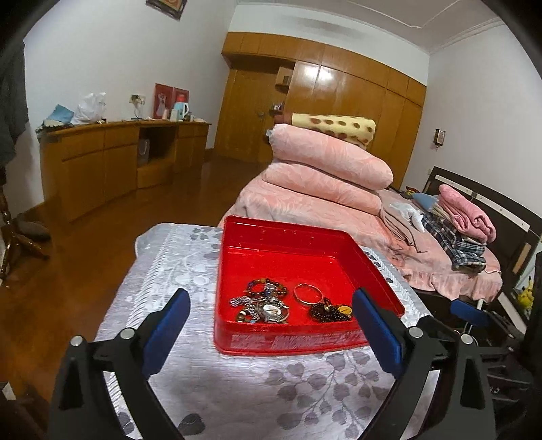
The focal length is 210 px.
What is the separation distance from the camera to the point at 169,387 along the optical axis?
0.477 feet

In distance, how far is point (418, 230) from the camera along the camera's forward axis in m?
1.00

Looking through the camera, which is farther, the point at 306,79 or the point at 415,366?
the point at 306,79

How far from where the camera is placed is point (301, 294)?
32.4 cm

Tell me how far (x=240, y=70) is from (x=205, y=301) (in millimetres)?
4227

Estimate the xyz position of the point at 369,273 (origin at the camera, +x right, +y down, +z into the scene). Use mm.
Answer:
(170, 74, 326)

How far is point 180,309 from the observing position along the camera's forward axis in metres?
0.10

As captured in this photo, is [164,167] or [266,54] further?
[266,54]

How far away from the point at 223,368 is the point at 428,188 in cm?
298.3

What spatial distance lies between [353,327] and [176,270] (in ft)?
0.86

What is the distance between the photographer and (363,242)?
82.0cm

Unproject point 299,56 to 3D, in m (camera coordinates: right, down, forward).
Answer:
(0.450, -2.786, 2.437)

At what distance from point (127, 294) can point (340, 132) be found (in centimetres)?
103.6

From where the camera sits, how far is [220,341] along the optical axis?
19.1 centimetres

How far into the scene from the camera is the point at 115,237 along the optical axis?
3.298 feet

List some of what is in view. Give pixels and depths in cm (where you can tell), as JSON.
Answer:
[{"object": "coloured bead bracelet", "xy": [264, 286]}, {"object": "grey leaf-print cloth", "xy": [237, 389], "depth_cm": 16.6}, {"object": "red tin tray", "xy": [288, 342], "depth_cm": 19.9}, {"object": "yellow tag", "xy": [345, 310], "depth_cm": 29.3}, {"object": "thin bangle", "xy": [307, 293]}, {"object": "long wooden cabinet", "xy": [102, 159], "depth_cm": 103.3}]

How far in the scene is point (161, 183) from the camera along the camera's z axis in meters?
1.83
